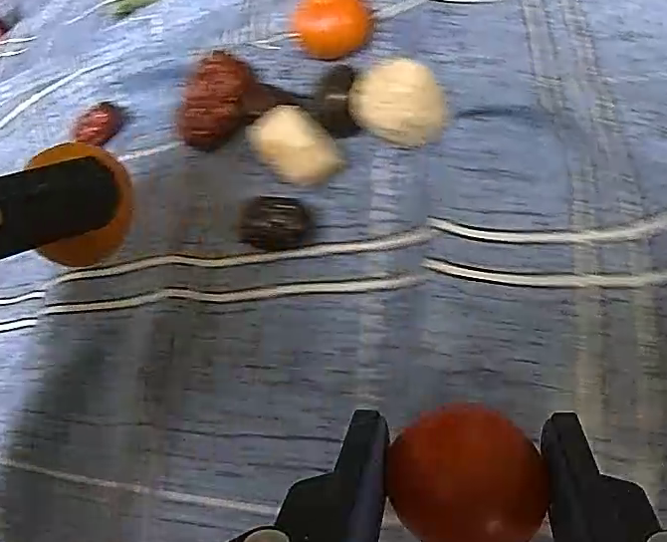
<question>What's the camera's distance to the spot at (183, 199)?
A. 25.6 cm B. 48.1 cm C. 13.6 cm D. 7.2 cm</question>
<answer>A.</answer>
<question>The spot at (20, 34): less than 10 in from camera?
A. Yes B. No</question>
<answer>B.</answer>
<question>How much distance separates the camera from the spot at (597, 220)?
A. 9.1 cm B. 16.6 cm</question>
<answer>B.</answer>
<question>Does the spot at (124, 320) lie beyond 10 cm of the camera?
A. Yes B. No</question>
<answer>A.</answer>
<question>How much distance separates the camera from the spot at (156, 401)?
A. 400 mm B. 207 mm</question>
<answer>B.</answer>
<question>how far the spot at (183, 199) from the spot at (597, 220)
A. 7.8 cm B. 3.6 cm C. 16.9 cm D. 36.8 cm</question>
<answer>C.</answer>
